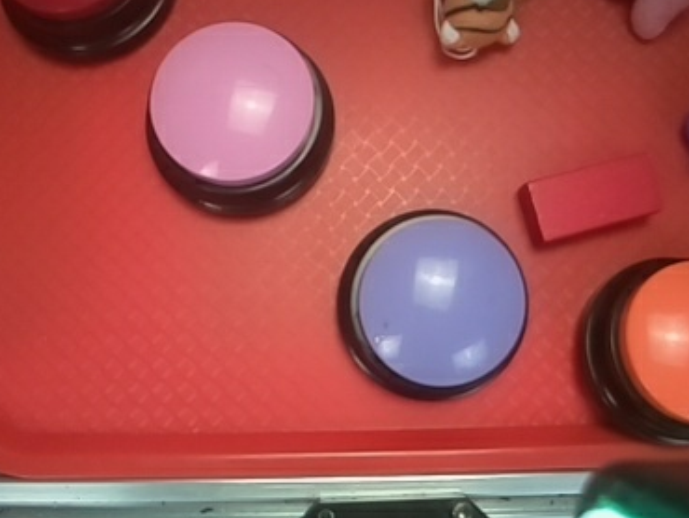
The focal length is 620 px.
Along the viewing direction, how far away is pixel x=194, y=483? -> 26.9 cm.
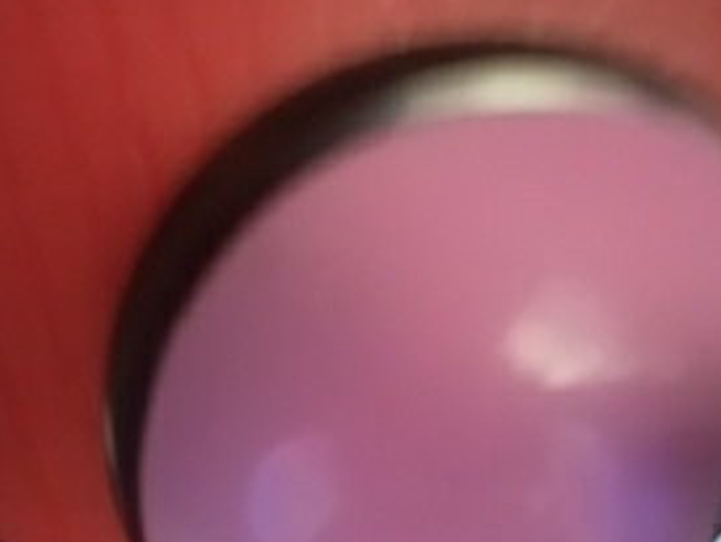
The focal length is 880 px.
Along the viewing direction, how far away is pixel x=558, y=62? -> 10.6 cm.
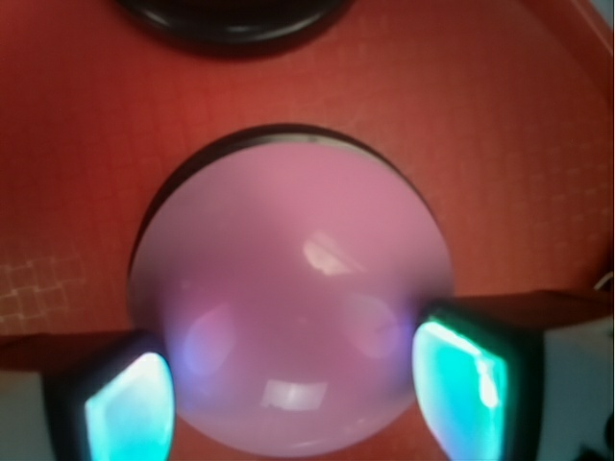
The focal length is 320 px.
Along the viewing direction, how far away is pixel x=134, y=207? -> 9.3 cm.
